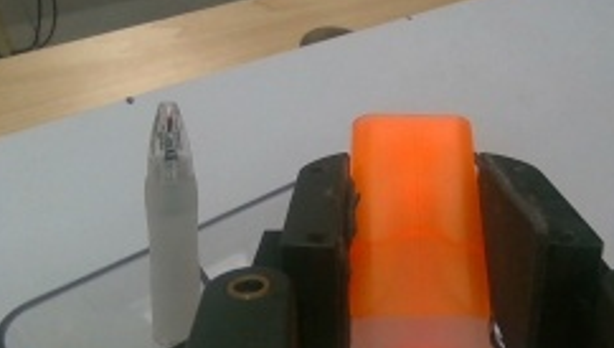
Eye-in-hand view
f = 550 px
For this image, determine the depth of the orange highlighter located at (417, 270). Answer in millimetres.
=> 82
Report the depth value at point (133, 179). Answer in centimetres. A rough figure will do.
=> 28
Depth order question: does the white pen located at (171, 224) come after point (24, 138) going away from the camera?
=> No
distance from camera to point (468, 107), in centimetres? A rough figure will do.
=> 33
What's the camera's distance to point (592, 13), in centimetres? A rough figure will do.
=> 41
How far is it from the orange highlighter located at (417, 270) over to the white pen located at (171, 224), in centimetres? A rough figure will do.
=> 6
